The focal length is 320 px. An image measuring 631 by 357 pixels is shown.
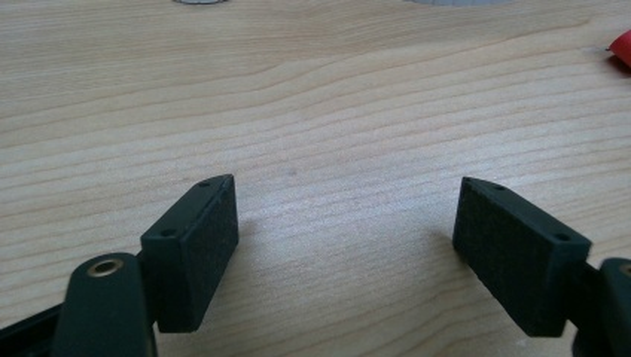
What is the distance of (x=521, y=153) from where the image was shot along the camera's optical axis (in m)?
0.17

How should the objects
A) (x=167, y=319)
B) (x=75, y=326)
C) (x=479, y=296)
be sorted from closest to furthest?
(x=75, y=326) < (x=167, y=319) < (x=479, y=296)

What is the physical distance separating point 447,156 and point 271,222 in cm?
9.5

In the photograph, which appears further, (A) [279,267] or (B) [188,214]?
(A) [279,267]

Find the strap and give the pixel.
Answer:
[622,49]

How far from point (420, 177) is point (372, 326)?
2.87 inches

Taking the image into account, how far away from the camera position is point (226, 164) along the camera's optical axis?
0.501 ft

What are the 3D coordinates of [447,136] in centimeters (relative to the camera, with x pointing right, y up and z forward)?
(7.0, 2.3, 17.2)

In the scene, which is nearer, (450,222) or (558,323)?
(558,323)

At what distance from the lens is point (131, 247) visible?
0.13 meters

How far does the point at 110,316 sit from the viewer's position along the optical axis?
49 mm

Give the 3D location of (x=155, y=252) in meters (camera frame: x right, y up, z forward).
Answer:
(-0.032, -0.015, 0.065)

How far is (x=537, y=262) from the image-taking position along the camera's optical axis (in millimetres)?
72

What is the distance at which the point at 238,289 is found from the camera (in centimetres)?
11.9

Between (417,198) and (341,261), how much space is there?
48 mm

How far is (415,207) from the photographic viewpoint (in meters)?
0.15

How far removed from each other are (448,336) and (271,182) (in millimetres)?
97

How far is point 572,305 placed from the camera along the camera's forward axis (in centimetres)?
6.9
